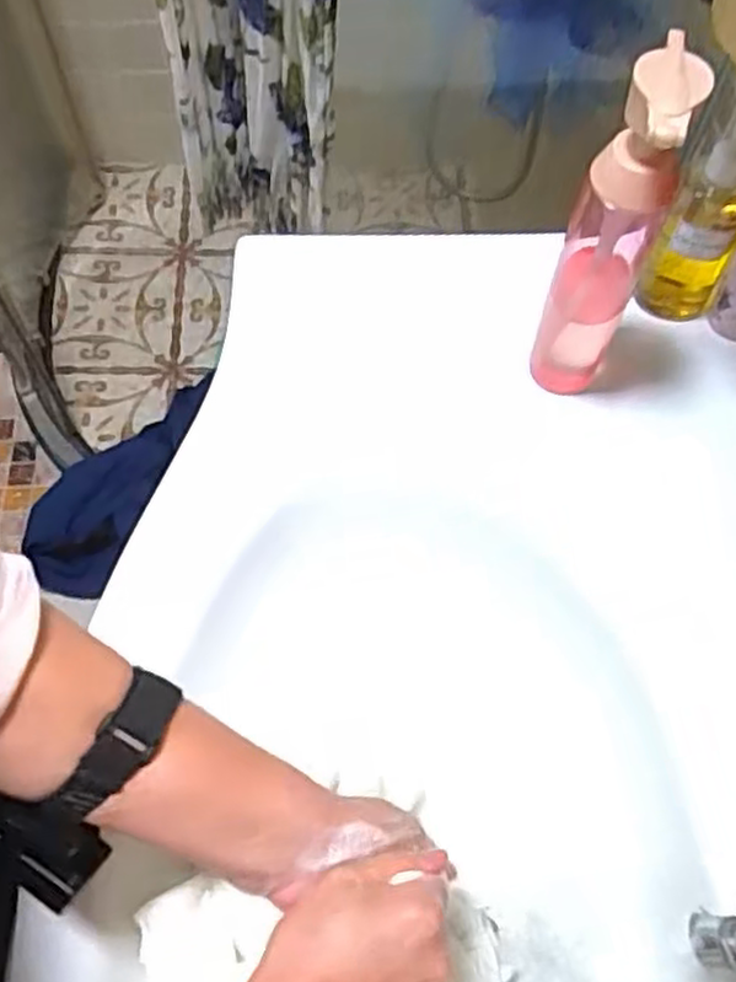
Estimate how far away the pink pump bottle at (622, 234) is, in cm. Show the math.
Edge pixels: (685, 32), (542, 388)
True size ≈ 23.0 cm
Size in pixels = √((685 − 542)² + (388 − 32)²) = 384 px
Focal length ≈ 840 px
Distance = focal length × true size / size in pixels = 840 × 23.0 / 384 = 50.3 cm
